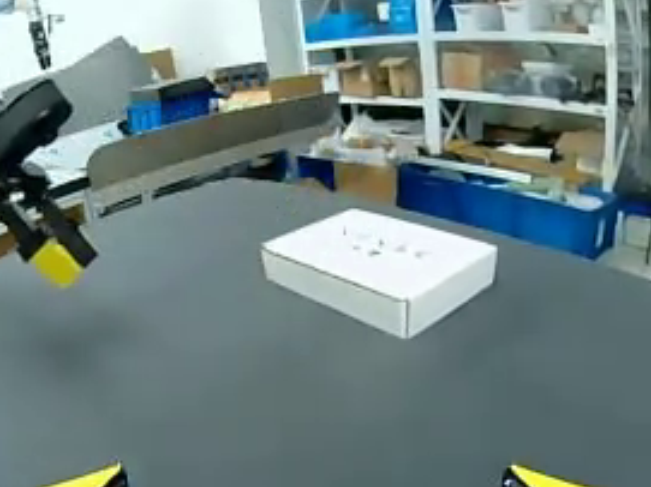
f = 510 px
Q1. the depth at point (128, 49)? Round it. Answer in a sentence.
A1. I'd say 123 inches.

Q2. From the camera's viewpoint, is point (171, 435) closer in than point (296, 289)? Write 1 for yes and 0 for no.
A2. 1

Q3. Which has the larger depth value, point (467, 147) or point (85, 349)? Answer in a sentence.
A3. The farther one is point (467, 147).

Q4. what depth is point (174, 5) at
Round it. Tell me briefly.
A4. Depth: 134 inches.

